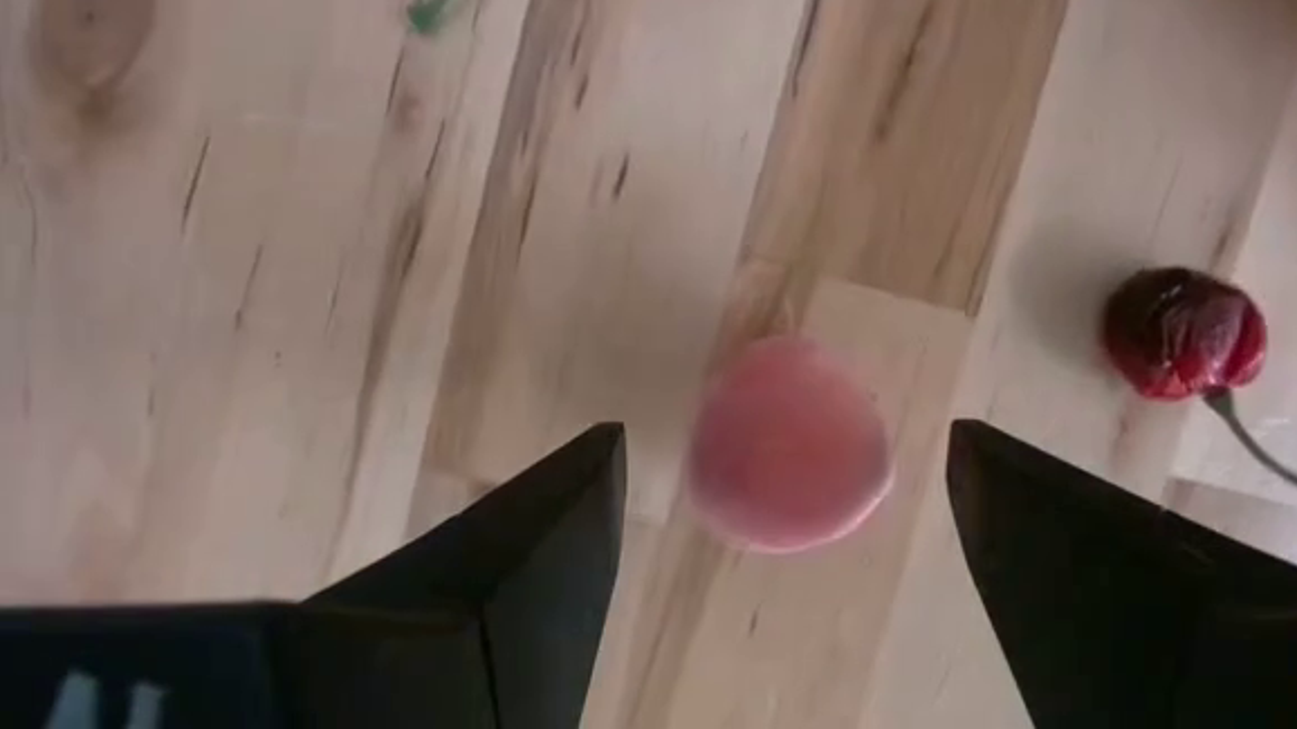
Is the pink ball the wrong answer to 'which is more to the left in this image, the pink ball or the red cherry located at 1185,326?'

No.

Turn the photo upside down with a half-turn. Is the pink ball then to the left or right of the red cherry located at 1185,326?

Right.

